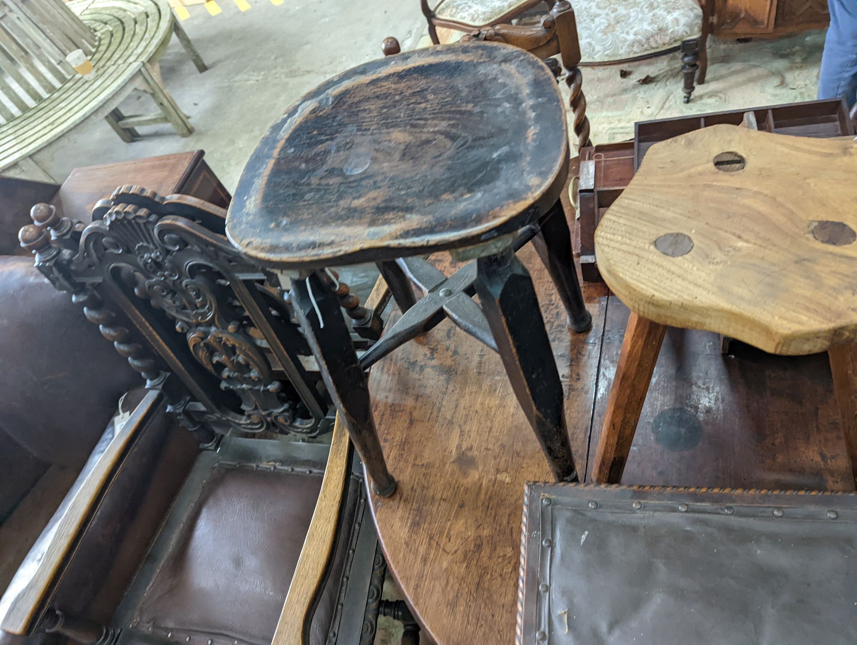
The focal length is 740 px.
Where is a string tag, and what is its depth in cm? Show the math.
Position in the image: (314, 303)
Edges: (307, 276), (322, 328)
Span in the image = sqrt((322 - 307)^2 + (328 - 276)^2) = 54 px
True span: about 6.6 cm
Distance = focal length * true span / span in the image = 740 * 6.6 / 54 = 90.4 cm
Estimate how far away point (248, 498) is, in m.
1.267
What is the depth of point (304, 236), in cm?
79.1
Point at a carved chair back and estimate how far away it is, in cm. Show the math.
Position in the image: (188, 309)
Edges: (39, 204), (330, 422)
Span in the image = sqrt((330 - 39)^2 + (422 - 204)^2) = 364 px
True span: about 56.6 cm
Distance = focal length * true span / span in the image = 740 * 56.6 / 364 = 115.1 cm
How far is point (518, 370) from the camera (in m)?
0.831
